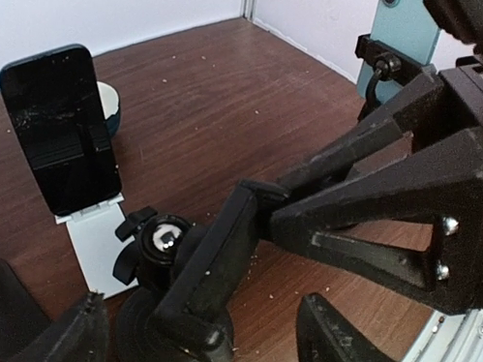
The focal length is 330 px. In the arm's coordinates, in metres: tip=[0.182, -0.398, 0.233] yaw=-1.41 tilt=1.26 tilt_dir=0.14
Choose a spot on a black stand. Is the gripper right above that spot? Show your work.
Black stand: pixel (9, 317)
Spot straight below the gripper: (202, 314)
Gap right in the picture: about -0.179 m
Gap up in the picture: about 0.039 m
Picture right, in the arm's axes = (cos(yaw), sin(yaw)) = (cos(-1.41), sin(-1.41)) = (0.160, -0.987)
Picture up, in the arm's axes = (-sin(yaw), cos(yaw)) = (0.987, 0.160)
Move = gap right * picture right + gap up * picture up = -0.179 * (0.160, -0.987) + 0.039 * (0.987, 0.160) = (0.010, 0.183) m
Goal = tip + move = (0.182, -0.398) + (0.010, 0.183) = (0.192, -0.215) m
Length of the move = sqrt(0.010^2 + 0.183^2) = 0.183 m
Lined up (within 0.02 m)? 0.183 >= 0.02, so no
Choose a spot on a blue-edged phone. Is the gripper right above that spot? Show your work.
Blue-edged phone: pixel (405, 26)
Spot straight below the gripper: (202, 314)
Gap right in the picture: about 0.188 m
Gap up in the picture: about 0.227 m
Picture right, in the arm's axes = (cos(yaw), sin(yaw)) = (cos(-1.41), sin(-1.41)) = (0.160, -0.987)
Picture up, in the arm's axes = (-sin(yaw), cos(yaw)) = (0.987, 0.160)
Move = gap right * picture right + gap up * picture up = 0.188 * (0.160, -0.987) + 0.227 * (0.987, 0.160) = (0.254, -0.149) m
Goal = tip + move = (0.182, -0.398) + (0.254, -0.149) = (0.436, -0.547) m
Length of the move = sqrt(0.254^2 + (-0.149)^2) = 0.294 m
Lined up (within 0.02 m)? 0.294 >= 0.02, so no
